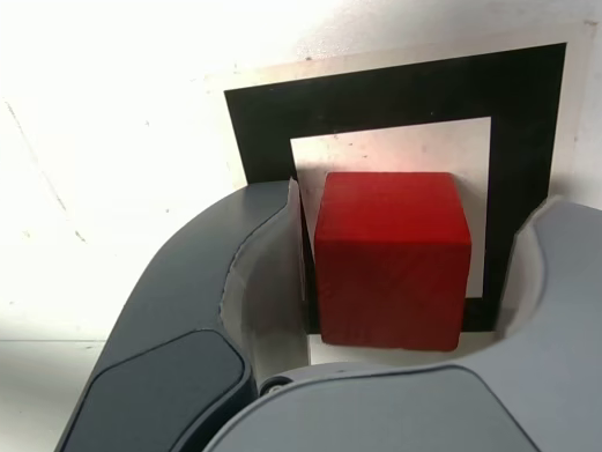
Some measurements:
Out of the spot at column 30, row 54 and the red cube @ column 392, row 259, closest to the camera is the red cube @ column 392, row 259.
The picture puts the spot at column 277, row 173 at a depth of 0.155 metres.
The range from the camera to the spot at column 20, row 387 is 0.253 metres.
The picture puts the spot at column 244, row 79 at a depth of 0.139 metres.
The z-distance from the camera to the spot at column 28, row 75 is 0.149 metres.
